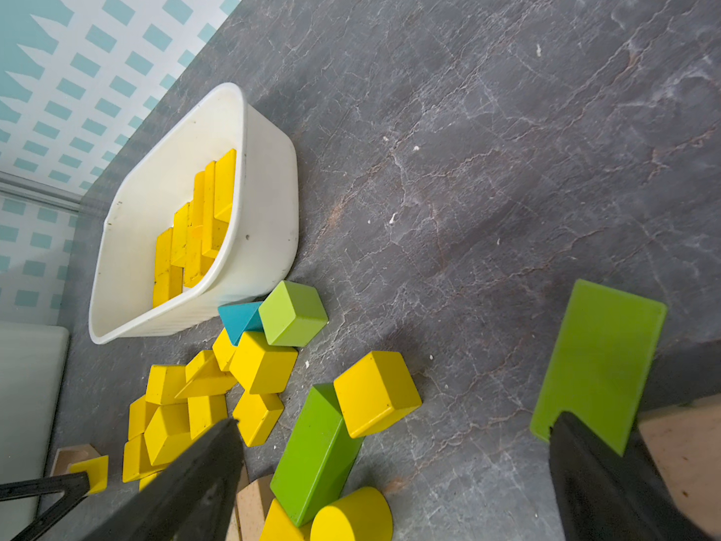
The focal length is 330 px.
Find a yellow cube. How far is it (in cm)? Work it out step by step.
Pixel: (376, 392)
Endpoints: (340, 408), (411, 376)
Size in the image = sqrt((411 - 340)^2 + (408 - 376)^2) = 78 px
Real size ≈ 4.0 cm
Depth = focal length * real size / size in the image = 330 * 4.0 / 78 = 16.9 cm
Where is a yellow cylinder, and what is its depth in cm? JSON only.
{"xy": [353, 525], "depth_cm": 15.8}
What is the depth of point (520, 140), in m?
0.184
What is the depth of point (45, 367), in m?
0.502
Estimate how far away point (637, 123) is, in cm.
15.4
